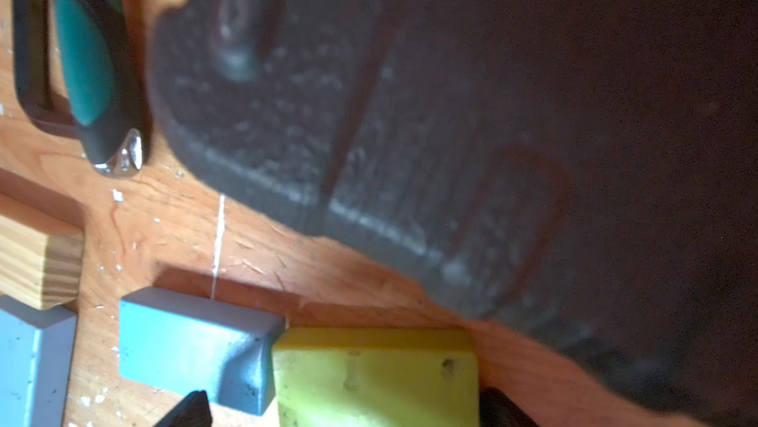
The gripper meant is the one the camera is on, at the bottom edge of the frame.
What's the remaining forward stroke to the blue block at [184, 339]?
1.5 centimetres

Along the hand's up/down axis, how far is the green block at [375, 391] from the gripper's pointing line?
up 0.7 centimetres

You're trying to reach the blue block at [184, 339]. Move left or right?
left

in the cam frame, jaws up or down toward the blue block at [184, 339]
up

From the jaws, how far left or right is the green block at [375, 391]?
right 0.9 centimetres

